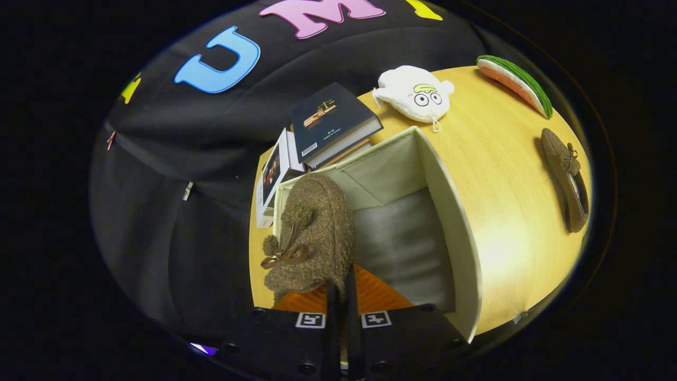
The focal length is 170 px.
1. What's the depth to the surface at <378, 245>?
~28.8 cm
2. What's the depth to the white plush pouch at <415, 95>?
~26.8 cm
3. What's the depth to the surface at <321, 128>?
~31.6 cm
